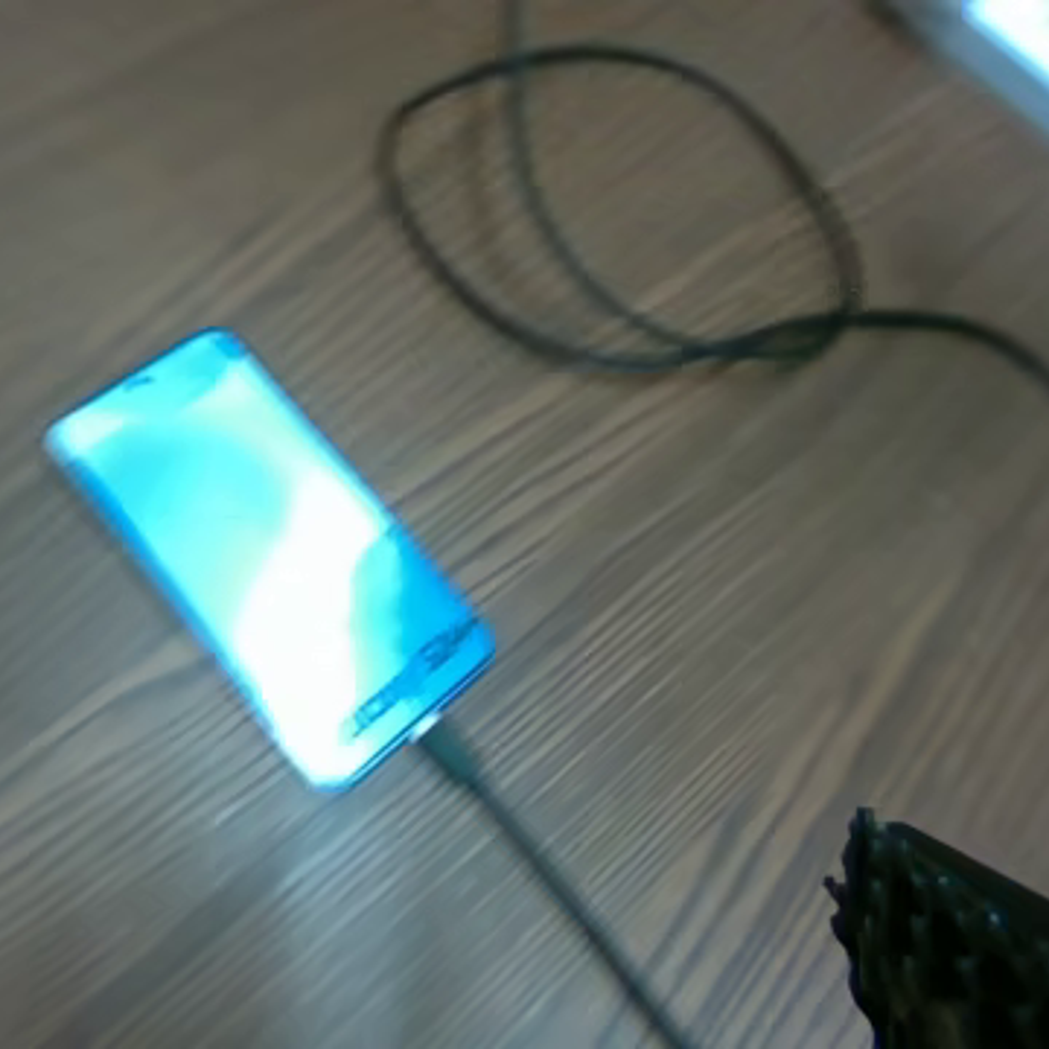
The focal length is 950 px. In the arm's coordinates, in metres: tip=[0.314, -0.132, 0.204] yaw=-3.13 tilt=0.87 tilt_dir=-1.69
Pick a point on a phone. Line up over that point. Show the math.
Phone: at (339, 627)
Going straight down, the gripper lands at: (295, 903)
Offset right in the image ≈ 0.010 m
Offset up in the image ≈ 0.085 m
Image right, in the arm's axes = (cos(yaw), sin(yaw)) = (cos(-3.13), sin(-3.13)) = (-1.000, -0.012)
Image up, in the arm's axes = (-sin(yaw), cos(yaw)) = (0.012, -1.000)
Move = offset right × image right + offset up × image up = 0.010 × (-1.000, -0.012) + 0.085 × (0.012, -1.000) = (-0.009, -0.085) m
New position = tip + move = (0.314, -0.132) + (-0.009, -0.085) = (0.305, -0.217) m
Length of the move = √((-0.009)² + (-0.085)²) = 0.085 m
Already lined up (within 0.02 m)? 0.085 ≥ 0.02, so no
